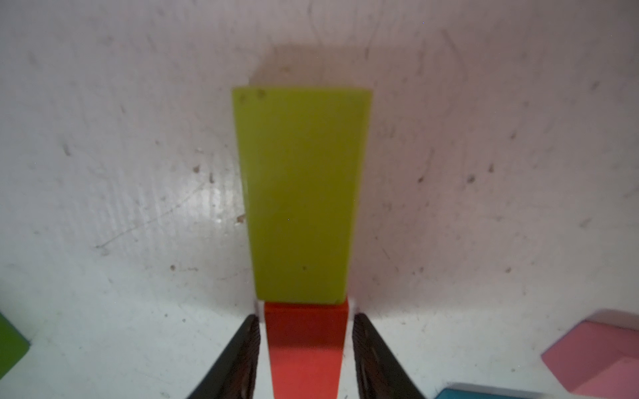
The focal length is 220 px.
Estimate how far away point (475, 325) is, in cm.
10.4
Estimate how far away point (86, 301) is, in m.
0.094
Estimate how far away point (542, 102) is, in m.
0.060
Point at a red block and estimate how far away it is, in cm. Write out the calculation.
Position in the image: (305, 329)
Opposite edges: (269, 351), (343, 350)
Size in pixels = √((343 - 269)² + (351 - 350)²) = 74 px
True size ≈ 3.0 cm
Depth = focal length · true size / size in pixels = 220 · 3.0 / 74 = 8.9 cm
